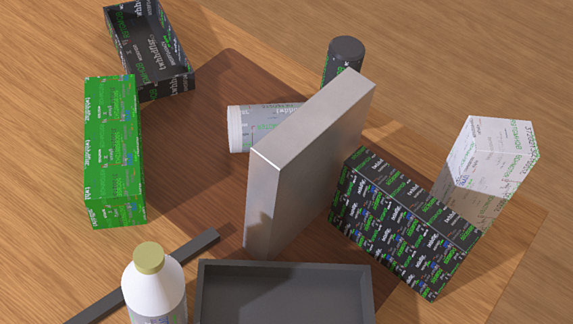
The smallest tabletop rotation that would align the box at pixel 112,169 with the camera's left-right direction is 79°.
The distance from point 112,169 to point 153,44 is 31.3 cm.
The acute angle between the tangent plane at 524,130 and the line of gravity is 90°.
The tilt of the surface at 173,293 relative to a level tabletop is 63°.
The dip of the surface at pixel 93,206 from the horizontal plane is 90°.
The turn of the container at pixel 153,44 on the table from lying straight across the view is 65°.
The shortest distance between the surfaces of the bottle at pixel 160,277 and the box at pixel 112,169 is 11.3 cm.
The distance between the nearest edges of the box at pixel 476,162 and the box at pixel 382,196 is 4.9 cm.
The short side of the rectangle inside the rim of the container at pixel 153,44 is 8.4 cm.
